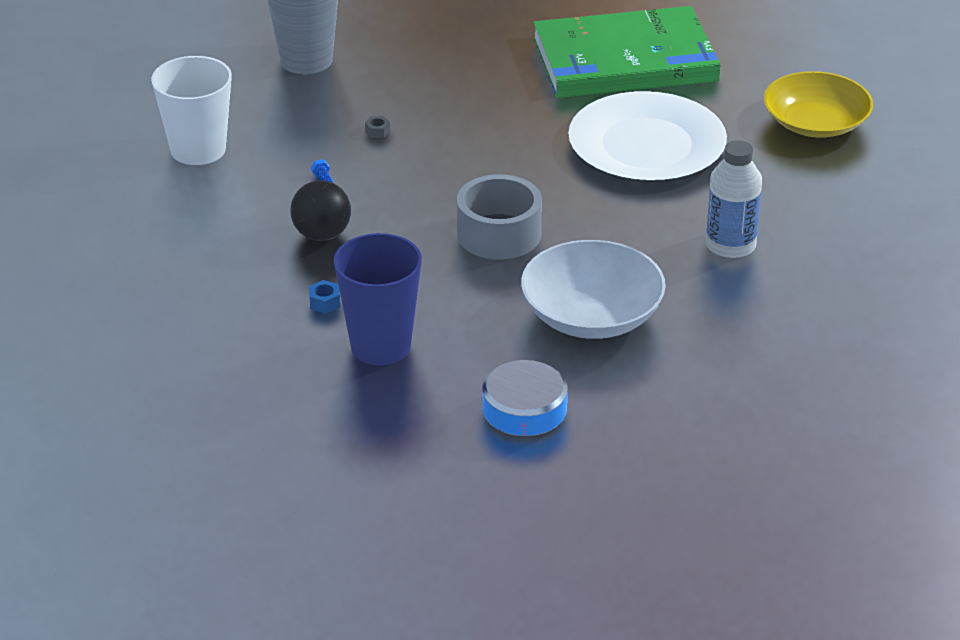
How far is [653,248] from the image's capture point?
99.64 inches

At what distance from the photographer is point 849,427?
229.7cm

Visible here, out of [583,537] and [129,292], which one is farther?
[129,292]

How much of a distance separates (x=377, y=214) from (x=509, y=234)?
0.17m

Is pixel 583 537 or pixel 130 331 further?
pixel 130 331

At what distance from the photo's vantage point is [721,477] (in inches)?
88.19

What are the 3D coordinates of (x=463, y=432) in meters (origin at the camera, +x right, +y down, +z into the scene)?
(-0.016, 0.112, 2.292)

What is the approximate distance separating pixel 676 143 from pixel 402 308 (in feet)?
1.67

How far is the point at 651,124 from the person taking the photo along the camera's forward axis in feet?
8.91

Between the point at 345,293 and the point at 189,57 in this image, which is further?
the point at 189,57

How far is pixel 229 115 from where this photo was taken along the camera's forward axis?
2738 millimetres

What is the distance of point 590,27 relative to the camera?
2846 mm

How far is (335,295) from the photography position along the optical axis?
7.998 feet

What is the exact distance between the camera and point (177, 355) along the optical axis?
93.96 inches

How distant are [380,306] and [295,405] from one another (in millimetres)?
132

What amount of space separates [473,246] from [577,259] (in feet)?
0.40

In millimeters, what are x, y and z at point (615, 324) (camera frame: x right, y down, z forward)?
(139, 5, 2357)
